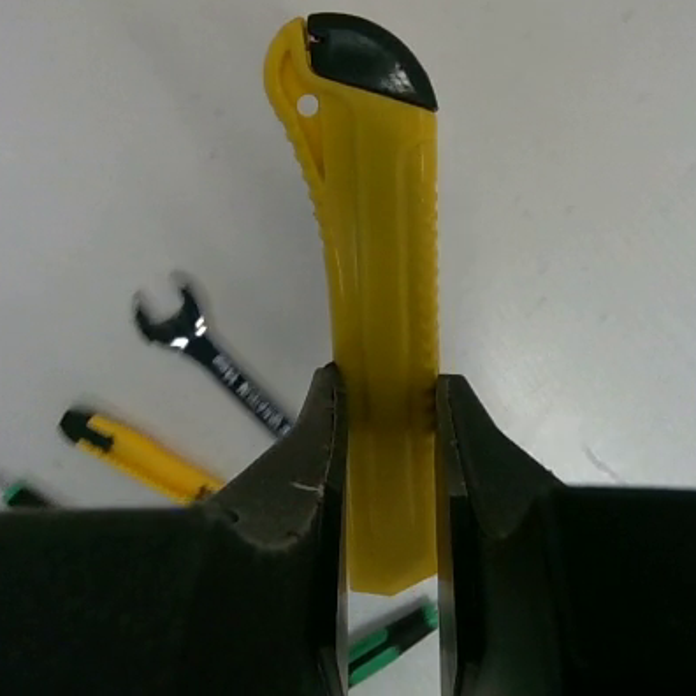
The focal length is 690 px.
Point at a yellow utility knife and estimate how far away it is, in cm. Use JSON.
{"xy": [369, 206], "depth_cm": 13.2}
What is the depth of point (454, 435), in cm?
10.5
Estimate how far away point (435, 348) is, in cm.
14.5
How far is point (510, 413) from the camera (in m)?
0.274
